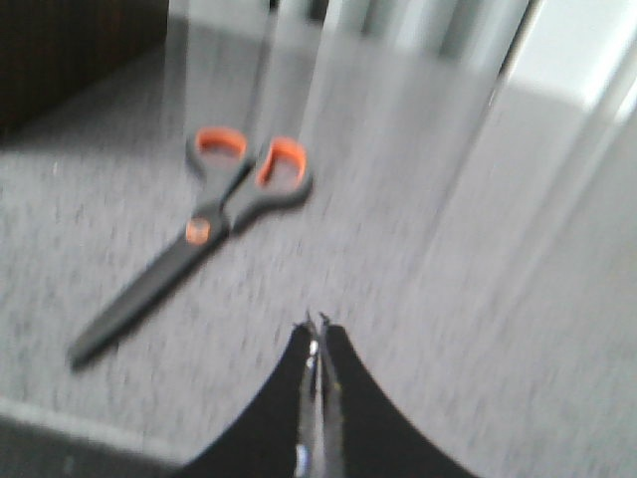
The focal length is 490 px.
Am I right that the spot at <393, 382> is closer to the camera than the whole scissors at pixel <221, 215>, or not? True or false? True
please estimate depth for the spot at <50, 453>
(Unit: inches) 5.7 in
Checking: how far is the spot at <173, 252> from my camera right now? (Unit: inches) 8.6 in
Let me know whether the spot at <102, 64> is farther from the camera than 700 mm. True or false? False
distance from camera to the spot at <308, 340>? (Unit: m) 0.110 m
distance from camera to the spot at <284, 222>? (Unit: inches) 10.8 in
